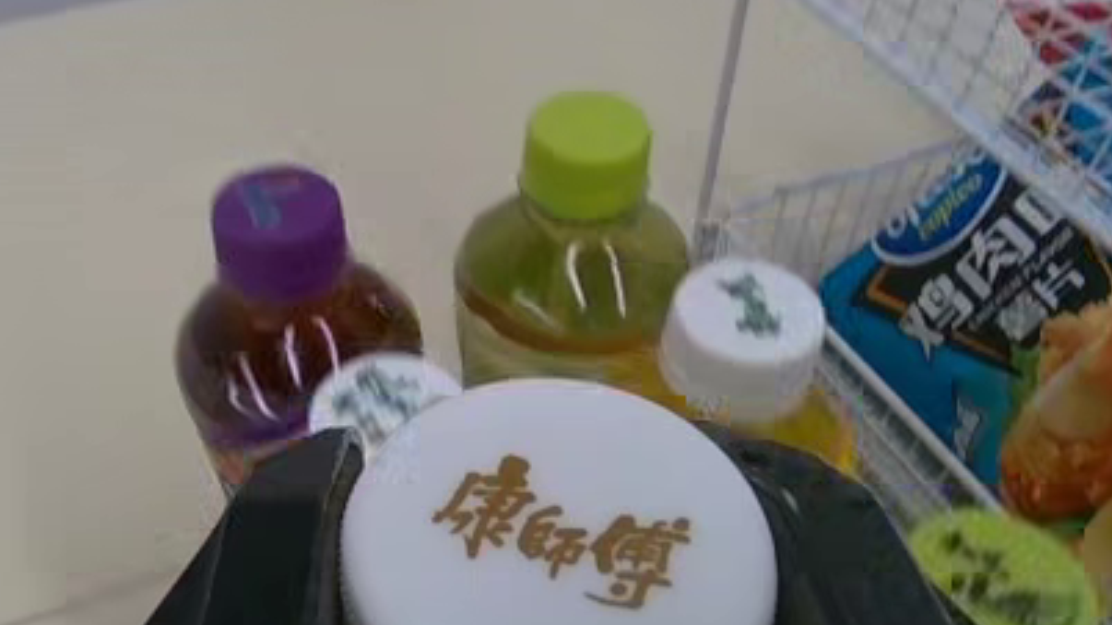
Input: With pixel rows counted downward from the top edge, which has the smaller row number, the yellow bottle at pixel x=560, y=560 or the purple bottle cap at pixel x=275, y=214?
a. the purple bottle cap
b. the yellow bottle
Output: a.
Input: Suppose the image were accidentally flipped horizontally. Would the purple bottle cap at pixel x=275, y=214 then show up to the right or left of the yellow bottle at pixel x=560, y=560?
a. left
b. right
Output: b.
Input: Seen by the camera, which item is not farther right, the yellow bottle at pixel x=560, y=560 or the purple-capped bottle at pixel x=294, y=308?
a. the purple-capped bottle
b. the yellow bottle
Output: a.
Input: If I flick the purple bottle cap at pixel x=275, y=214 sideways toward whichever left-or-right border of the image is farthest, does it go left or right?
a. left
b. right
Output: b.
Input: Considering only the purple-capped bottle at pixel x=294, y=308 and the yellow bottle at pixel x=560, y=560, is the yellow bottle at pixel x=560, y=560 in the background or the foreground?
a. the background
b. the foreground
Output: b.
